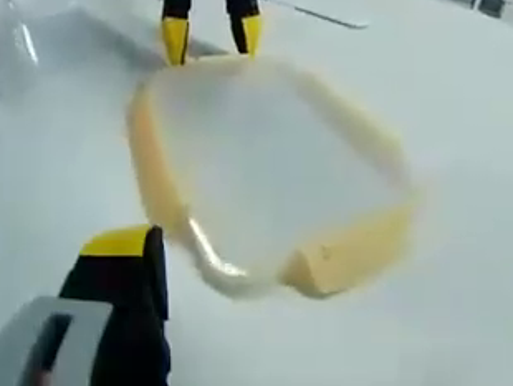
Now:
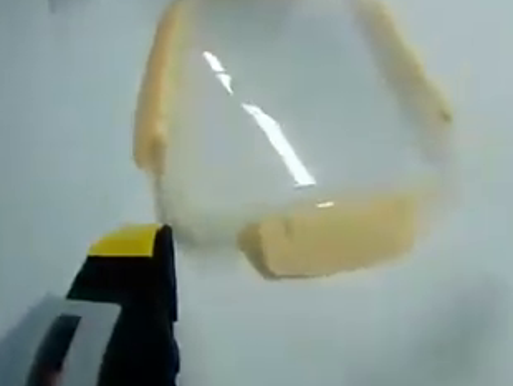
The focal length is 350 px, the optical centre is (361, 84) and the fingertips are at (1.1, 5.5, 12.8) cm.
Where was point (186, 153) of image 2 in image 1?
[210, 216]
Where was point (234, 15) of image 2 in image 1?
[197, 101]
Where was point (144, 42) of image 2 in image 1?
[118, 133]
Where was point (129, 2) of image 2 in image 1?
[87, 97]
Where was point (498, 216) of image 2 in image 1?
[466, 216]
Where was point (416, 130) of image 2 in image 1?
[380, 170]
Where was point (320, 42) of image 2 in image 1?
[280, 115]
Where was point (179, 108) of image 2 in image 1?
[188, 183]
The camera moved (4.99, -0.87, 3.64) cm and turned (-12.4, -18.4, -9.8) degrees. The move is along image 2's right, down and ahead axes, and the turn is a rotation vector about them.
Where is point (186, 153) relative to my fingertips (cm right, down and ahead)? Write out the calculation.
Match in image 1: (210, 216)
Lens distortion: significant, but it mostly cancels in the depth
Corrected for the turn = (210, 216) rotated by (12.4, 18.4, 9.8) degrees = (323, 113)
Disparity in x = 323 - 186 = 137 px
Pixels from centre = 323 - 361 = -38 px
Depth = (focal length * move right - pixels from centre * move ahead) / disparity = (350 * 4.99 - (-38) * 3.64) / 137 = (1746.5 - (-138.32)) / 137 = 1884.82 / 137 = 13.8 cm
Right of the camera ≈ -7.7 cm
Down from the camera ≈ 3.0 cm
From the fingertips = (right, down, depth) - fingertips = (-7.7, 3.0, 13.8) - (1.1, 5.5, 12.8) = (-8.8, -2.5, 1.0) cm
Would the fingertips close on that exact spot? no
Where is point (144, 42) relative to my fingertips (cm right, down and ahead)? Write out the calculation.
Match in image 1: (118, 133)
Lens distortion: significant, but it mostly cancels in the depth
Corrected for the turn = (118, 133) rotated by (12.4, 18.4, 9.8) degrees = (259, 28)
Disparity in x = 259 - 144 = 115 px
Pixels from centre = 259 - 361 = -102 px
Depth = (focal length * move right - pixels from centre * move ahead) / disparity = (350 * 4.99 - (-102) * 3.64) / 115 = (1746.5 - (-371.28)) / 115 = 2117.78 / 115 = 18.4 cm
Right of the camera ≈ -13.3 cm
Down from the camera ≈ -2.6 cm
From the fingertips = (right, down, depth) - fingertips = (-13.3, -2.6, 18.4) - (1.1, 5.5, 12.8) = (-14.4, -8.1, 5.6) cm
Would the fingertips close on that exact spot? no
